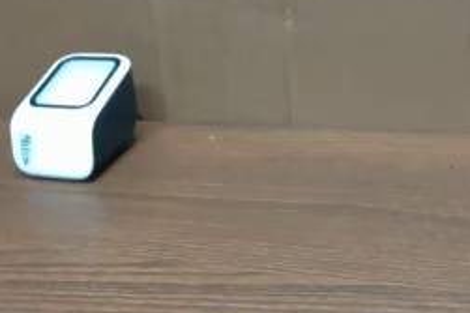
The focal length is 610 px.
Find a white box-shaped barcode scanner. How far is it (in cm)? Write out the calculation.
Position in the image: (73, 117)
Opposite edges: (12, 116), (137, 116)
Size in the image = 137 - 12 = 125 px
Physical size ≈ 12.1 cm
Distance = focal length · physical size / size in the image = 610 · 12.1 / 125 = 59.0 cm
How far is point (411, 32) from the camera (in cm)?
58.3
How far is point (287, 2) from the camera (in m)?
0.602
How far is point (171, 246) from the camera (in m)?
0.463
